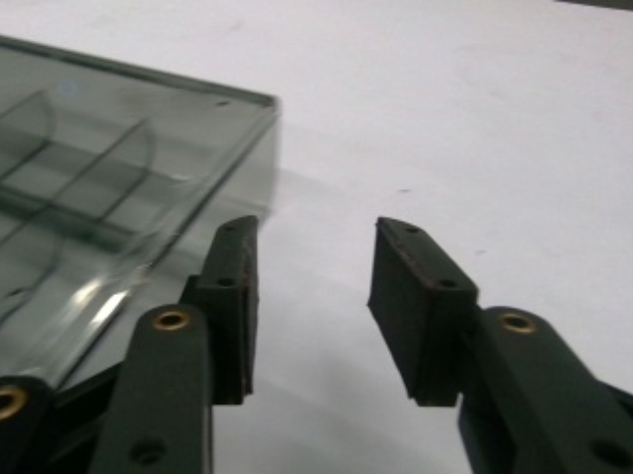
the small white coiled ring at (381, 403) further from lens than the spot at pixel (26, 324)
I can't tell, because I don't see any small white coiled ring.
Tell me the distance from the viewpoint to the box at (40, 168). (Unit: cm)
Estimated at 19 cm.
